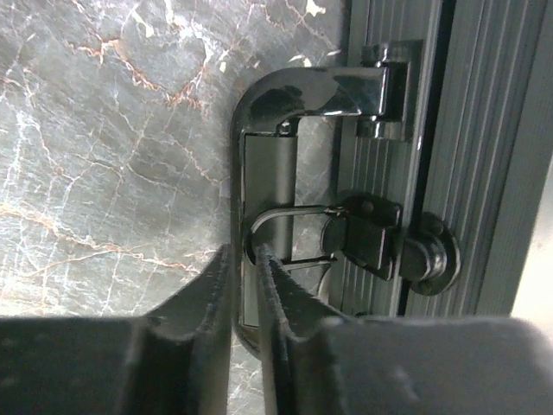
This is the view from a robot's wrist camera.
[request] Between point (252, 347) and point (67, 300), what's the distance?
a) 1.6 in
b) 3.4 in
[reply] b
[request] How much distance separates the camera from point (475, 195)?
a) 5.1 in
b) 2.5 in
c) 10.8 in
[reply] a
[request] Is the separation between point (363, 61) and the camera under 3.3 in?
a) Yes
b) No
[reply] b
[request] camera to point (472, 114) distance pls
a) 7.5 in
b) 3.3 in
c) 5.0 in
[reply] c
[request] What distance separates point (113, 279) from the camera?
a) 10.9 in
b) 5.8 in
[reply] b
